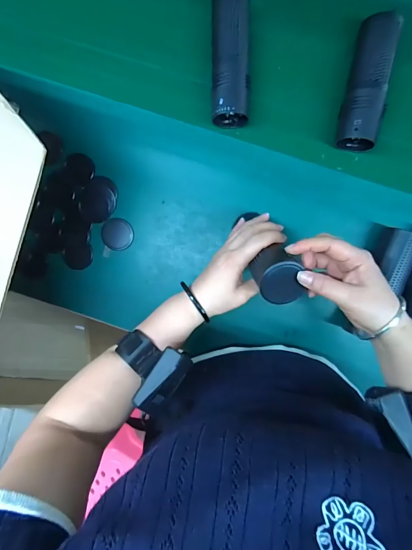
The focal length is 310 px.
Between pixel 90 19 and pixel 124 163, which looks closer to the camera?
pixel 124 163

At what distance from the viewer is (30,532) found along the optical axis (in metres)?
0.184

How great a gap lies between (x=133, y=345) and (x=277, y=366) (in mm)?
190

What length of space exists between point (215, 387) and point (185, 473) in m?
0.179

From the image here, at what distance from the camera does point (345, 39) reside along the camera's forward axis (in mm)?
470

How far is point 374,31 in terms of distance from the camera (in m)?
0.428

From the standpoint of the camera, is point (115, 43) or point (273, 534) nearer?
point (273, 534)

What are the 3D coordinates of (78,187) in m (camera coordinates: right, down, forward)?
(-0.206, -0.140, 0.502)

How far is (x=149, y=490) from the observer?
176 mm

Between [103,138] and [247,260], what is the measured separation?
31.7cm

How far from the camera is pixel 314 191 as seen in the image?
499mm

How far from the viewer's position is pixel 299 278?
0.329 m

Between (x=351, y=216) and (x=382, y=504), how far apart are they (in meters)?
0.416

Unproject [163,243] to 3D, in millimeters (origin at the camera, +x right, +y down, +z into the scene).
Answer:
(-69, -51, 511)

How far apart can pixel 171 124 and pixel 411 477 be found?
1.644 ft

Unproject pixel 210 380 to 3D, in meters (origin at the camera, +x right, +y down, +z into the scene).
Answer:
(0.006, 0.129, 0.378)

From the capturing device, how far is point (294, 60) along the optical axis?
18.99 inches

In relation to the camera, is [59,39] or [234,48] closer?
[234,48]

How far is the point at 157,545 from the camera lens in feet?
0.490

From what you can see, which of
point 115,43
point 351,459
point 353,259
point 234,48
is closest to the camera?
point 351,459

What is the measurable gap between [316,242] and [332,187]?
0.704 ft

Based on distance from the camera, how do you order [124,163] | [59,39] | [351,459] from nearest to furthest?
[351,459] → [124,163] → [59,39]

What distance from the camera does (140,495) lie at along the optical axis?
0.175 meters
